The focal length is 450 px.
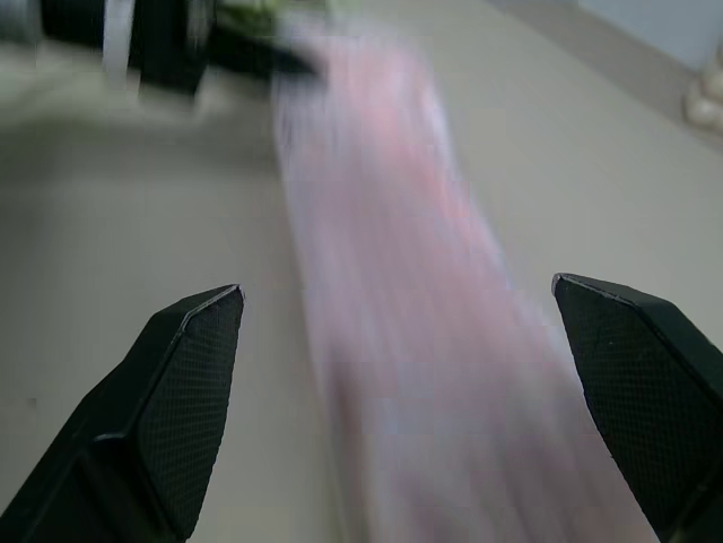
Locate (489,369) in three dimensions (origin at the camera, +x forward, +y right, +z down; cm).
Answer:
(18.3, 5.5, 4.0)

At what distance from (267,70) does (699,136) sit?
40.1 cm

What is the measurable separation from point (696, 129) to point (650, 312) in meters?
0.47

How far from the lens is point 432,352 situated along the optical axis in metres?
0.19

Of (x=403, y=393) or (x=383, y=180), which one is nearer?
(x=403, y=393)

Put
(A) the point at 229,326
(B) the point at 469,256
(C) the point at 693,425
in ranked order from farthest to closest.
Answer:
(B) the point at 469,256
(A) the point at 229,326
(C) the point at 693,425

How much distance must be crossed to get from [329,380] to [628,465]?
10.8 cm

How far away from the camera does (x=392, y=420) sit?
0.529 feet

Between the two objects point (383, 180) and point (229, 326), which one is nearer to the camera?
point (229, 326)

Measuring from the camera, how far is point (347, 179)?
0.27 meters

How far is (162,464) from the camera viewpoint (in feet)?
0.20

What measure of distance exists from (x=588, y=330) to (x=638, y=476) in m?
0.03

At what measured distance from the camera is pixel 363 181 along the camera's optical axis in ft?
0.88

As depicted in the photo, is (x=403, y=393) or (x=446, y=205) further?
(x=446, y=205)

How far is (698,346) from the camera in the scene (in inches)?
2.57

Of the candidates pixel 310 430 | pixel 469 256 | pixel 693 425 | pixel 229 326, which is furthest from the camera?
pixel 469 256

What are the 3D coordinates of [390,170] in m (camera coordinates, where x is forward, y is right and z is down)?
(0.280, 0.022, -0.063)

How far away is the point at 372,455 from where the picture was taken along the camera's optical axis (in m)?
0.15

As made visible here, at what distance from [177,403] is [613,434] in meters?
0.07

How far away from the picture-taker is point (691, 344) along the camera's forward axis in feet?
0.21

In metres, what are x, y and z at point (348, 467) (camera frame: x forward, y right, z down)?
(0.147, -0.002, 0.065)

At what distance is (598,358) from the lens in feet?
0.28

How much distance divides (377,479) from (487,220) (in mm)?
163
